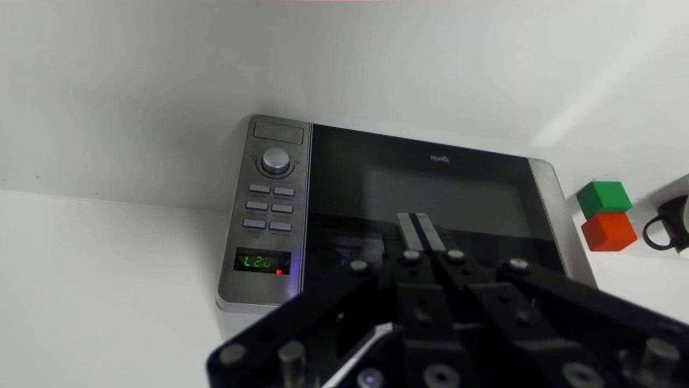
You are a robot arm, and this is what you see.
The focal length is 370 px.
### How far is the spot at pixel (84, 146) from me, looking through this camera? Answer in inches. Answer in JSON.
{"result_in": 21.1}

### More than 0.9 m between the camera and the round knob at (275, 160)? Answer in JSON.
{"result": false}

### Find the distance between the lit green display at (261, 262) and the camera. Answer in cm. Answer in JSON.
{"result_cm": 36.7}

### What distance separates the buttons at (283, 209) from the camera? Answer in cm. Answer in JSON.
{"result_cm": 40.0}

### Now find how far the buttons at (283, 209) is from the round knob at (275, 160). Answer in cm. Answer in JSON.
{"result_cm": 5.9}

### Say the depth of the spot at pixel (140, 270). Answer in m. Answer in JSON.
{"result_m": 0.620}

